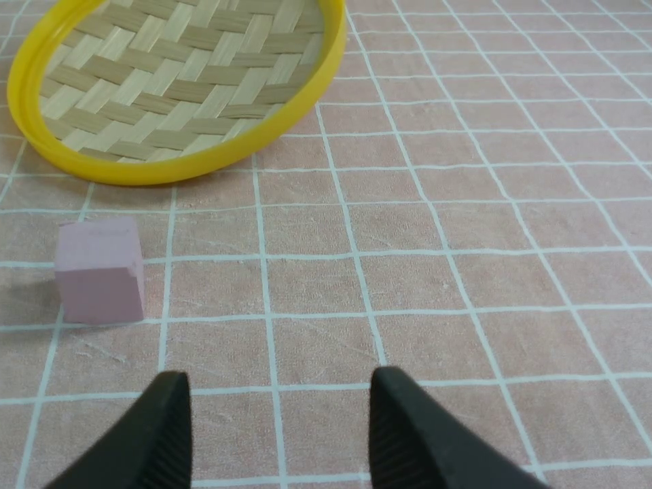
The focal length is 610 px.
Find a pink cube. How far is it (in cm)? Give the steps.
Position in the image: (100, 260)
Edges: (95, 221), (103, 323)
Size in pixels = √((103 − 95)² + (323 − 221)²) = 102 px
Physical size ≈ 4.7 cm
Depth = focal length × physical size / size in pixels = 610 × 4.7 / 102 = 28.1 cm
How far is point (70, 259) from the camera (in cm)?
26.5
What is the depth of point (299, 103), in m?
0.344
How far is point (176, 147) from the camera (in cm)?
36.9
